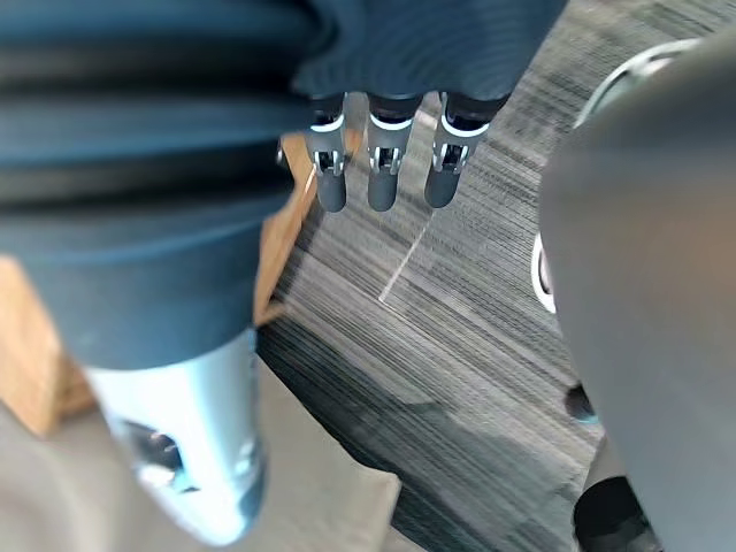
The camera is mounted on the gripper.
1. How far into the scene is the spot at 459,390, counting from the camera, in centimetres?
Depth: 66.7 centimetres.
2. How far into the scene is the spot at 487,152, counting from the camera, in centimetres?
The camera is 57.4 centimetres from the spot at 487,152.
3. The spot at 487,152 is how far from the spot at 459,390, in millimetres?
About 432 millimetres, straight-line.
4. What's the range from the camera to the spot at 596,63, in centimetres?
That's 48.6 centimetres.
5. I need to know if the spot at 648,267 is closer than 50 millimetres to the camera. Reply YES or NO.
NO
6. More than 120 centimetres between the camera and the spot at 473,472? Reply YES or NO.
NO
